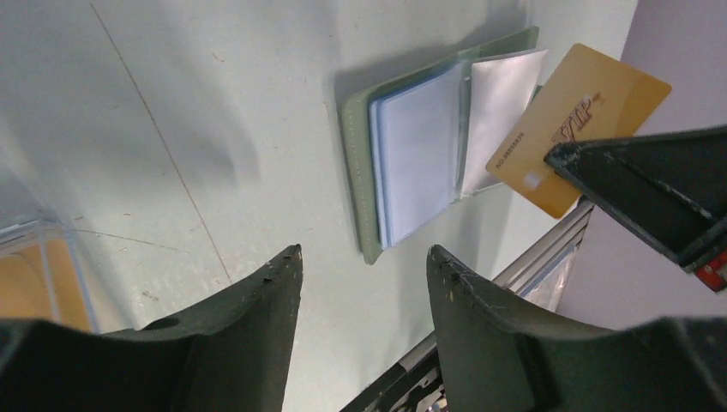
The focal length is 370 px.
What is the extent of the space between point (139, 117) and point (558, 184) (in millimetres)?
205

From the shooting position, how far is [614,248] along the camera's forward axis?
0.53 m

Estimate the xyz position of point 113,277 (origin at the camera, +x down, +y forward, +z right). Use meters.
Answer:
(0.026, 0.133, -0.092)

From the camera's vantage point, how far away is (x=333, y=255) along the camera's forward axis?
207mm

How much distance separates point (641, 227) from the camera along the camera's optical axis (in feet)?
0.59

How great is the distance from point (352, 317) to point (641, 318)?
1.685 ft

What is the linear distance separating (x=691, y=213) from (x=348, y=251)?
170 mm

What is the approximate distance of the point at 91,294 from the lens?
0.13 m

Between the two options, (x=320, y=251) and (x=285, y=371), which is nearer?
(x=285, y=371)

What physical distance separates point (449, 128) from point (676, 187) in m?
0.11

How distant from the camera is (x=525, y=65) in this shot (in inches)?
9.13

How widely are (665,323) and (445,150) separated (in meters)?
0.19

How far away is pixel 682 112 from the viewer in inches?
15.80

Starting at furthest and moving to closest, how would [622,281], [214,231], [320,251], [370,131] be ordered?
1. [622,281]
2. [320,251]
3. [370,131]
4. [214,231]

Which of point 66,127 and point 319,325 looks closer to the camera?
point 66,127

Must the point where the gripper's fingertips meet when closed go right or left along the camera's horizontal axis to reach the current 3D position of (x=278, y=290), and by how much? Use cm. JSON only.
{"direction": "left", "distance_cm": 2.5}

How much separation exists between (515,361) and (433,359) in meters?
0.32

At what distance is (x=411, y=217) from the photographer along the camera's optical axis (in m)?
0.23

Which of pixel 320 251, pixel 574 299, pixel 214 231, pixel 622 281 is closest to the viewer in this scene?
pixel 214 231

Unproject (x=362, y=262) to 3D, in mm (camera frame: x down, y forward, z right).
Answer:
(34, 228, -2)

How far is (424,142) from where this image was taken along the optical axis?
206 mm

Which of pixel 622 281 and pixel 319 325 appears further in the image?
pixel 622 281

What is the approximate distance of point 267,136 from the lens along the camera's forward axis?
0.15m

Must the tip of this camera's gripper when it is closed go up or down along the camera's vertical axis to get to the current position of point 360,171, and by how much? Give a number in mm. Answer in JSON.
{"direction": "up", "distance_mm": 37}

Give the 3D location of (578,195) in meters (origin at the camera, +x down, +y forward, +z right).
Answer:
(-0.006, 0.205, 0.118)

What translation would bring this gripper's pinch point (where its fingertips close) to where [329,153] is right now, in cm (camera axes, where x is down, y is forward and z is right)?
(-4.5, 2.8, -1.6)

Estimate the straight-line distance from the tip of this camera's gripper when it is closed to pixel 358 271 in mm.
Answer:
83
